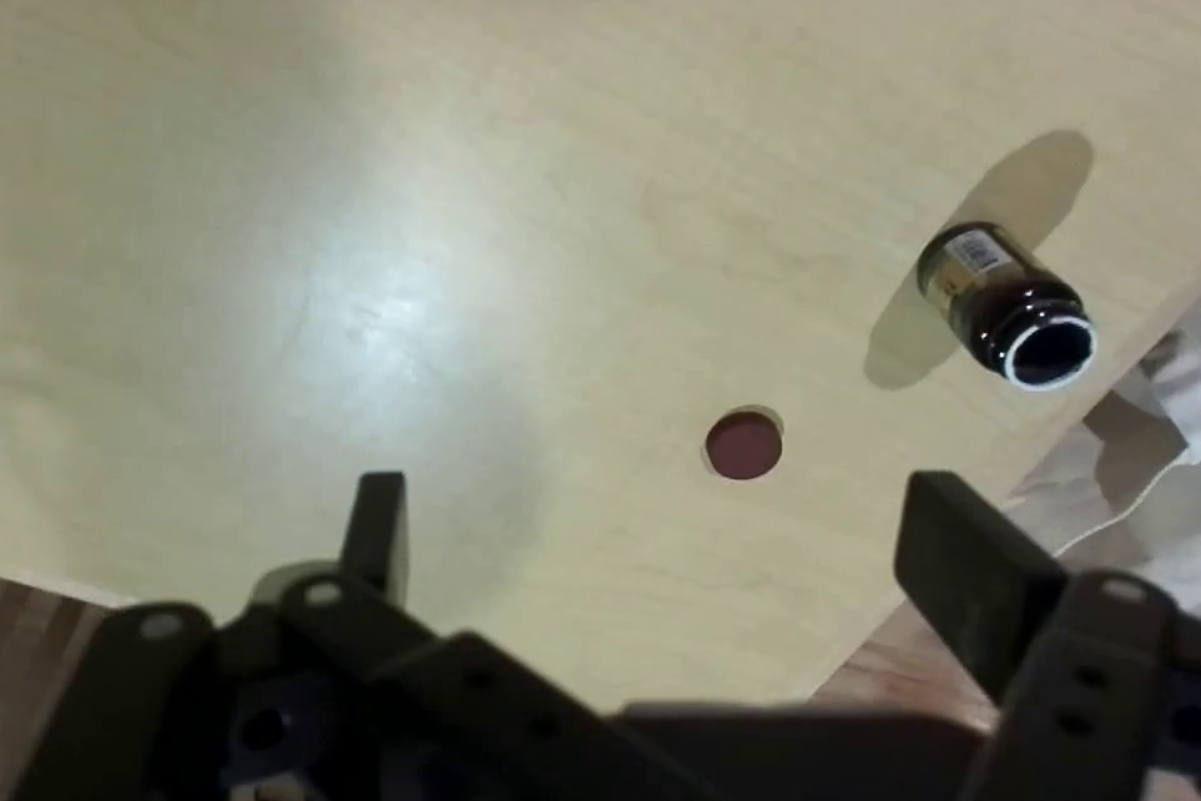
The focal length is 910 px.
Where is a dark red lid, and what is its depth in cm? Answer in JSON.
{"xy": [745, 446], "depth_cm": 50.3}
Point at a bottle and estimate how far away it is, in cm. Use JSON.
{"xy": [994, 293], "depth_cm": 39.1}
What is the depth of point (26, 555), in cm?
55.9
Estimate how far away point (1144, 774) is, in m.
0.08
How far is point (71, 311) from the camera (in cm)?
46.4
